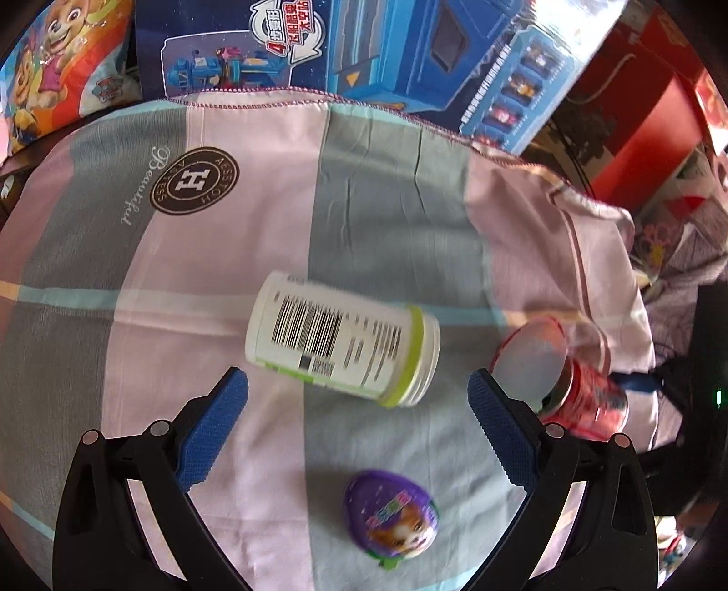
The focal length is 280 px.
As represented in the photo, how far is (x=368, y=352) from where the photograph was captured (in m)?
0.122

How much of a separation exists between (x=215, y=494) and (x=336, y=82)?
0.314 metres

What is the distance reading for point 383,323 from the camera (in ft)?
0.418

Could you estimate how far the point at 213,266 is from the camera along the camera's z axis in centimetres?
17.1

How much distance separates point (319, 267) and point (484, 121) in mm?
223

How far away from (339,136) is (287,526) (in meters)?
0.301

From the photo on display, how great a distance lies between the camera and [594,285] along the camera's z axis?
24.1 centimetres

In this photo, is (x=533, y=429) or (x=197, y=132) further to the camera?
(x=197, y=132)

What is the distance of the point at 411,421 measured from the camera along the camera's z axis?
159mm

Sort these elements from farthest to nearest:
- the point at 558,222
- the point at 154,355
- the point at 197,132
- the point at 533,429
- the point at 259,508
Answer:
the point at 558,222 → the point at 197,132 → the point at 154,355 → the point at 259,508 → the point at 533,429

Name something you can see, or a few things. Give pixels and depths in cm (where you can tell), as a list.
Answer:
- green band (414, 351)
- cloth-covered table (228, 273): 17.1 cm
- purple egg-shaped wrapper (391, 521): 11.1 cm
- red box (651, 114)

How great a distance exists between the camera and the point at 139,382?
12.6 cm

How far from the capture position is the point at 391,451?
0.149m

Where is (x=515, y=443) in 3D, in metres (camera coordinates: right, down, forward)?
(0.048, 0.045, 0.066)

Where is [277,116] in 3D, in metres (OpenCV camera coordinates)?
(-0.070, -0.160, 0.206)

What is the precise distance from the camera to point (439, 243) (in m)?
0.226

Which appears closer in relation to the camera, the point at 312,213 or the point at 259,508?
the point at 259,508
